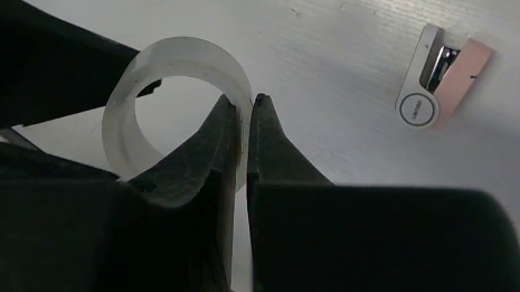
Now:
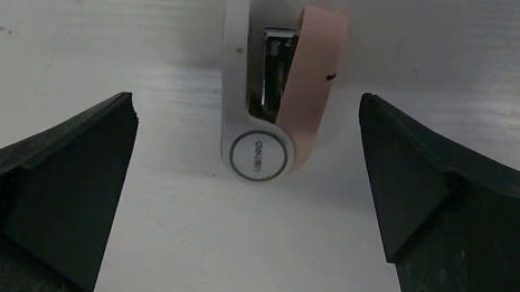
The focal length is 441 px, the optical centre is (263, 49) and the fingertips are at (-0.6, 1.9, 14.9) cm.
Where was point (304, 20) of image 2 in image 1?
[467, 43]
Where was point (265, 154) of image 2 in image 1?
[421, 110]
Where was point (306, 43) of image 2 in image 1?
[464, 55]
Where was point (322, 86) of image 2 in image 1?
[466, 81]
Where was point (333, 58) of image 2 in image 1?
[478, 67]
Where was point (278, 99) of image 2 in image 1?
[438, 81]
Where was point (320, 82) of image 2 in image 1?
[466, 78]
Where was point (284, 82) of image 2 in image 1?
[444, 73]
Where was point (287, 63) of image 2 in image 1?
[450, 63]
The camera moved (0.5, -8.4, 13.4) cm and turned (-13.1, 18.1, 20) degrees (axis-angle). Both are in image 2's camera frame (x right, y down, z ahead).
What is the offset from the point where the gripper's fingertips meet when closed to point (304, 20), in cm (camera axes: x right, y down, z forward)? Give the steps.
Same point in image 1: (467, 43)
Lens distortion: small
Corrected for the turn = (467, 43) rotated by (13.1, -18.1, -20) degrees = (292, -98)
Disparity in y = -98 - 20 = -118 px
Pixels from centre = -98 - 49 = -147 px
Depth = (focal length × move down - pixels from centre × move ahead) / disparity = (441 × (-8.4) - (-147) × 13.4) / (-118) = (-3704.4 - (-1969.8)) / (-118) = -1734.6 / (-118) = 14.7 cm
Right of the camera = (x - centre x) × depth / focal length = (304 - 263) × 14.7 / 441 = 1.4 cm
Down from the camera = (y - centre y) × depth / focal length = (20 - 49) × 14.7 / 441 = -1.0 cm
From the fingertips = (right, down, depth) - fingertips = (1.4, -1.0, 14.7) - (-0.6, 1.9, 14.9) = (2.0, -2.9, -0.2) cm
Would the fingertips close on that exact spot? no
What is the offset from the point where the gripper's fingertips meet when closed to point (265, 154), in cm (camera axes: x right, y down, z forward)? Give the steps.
Same point in image 1: (421, 110)
Lens distortion: small
Corrected for the turn = (421, 110) rotated by (13.1, -18.1, -20) degrees = (271, -22)
Disparity in y = -22 - 154 = -176 px
Pixels from centre = -22 - 49 = -71 px
Depth = (focal length × move down - pixels from centre × move ahead) / disparity = (441 × (-8.4) - (-71) × 13.4) / (-176) = (-3704.4 - (-951.4)) / (-176) = -2753 / (-176) = 15.6 cm
Right of the camera = (x - centre x) × depth / focal length = (265 - 263) × 15.6 / 441 = 0.1 cm
Down from the camera = (y - centre y) × depth / focal length = (154 - 49) × 15.6 / 441 = 3.7 cm
From the fingertips = (right, down, depth) - fingertips = (0.1, 3.7, 15.6) - (-0.6, 1.9, 14.9) = (0.7, 1.8, 0.7) cm
Would the fingertips close on that exact spot? maybe
